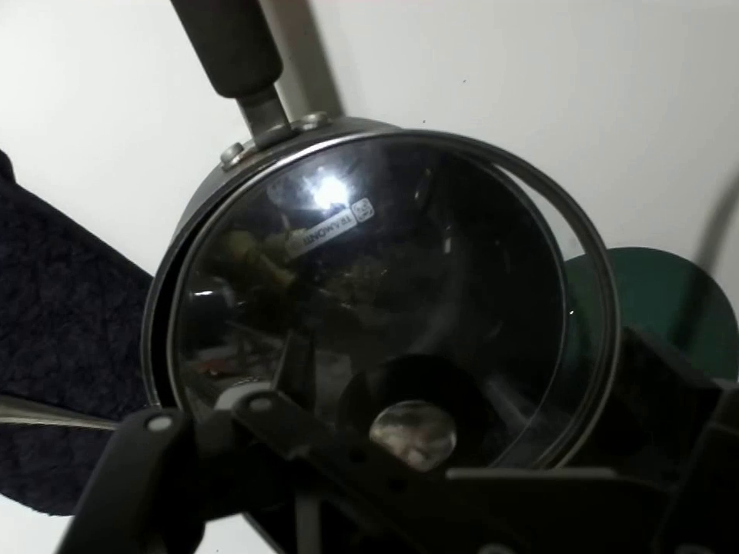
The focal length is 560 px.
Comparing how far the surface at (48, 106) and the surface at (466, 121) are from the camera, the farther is the surface at (466, 121).
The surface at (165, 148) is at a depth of 304 mm.
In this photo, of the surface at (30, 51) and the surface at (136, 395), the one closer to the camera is the surface at (30, 51).
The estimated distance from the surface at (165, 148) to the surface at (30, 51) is 76 mm.
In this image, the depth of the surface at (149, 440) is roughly 102 mm.
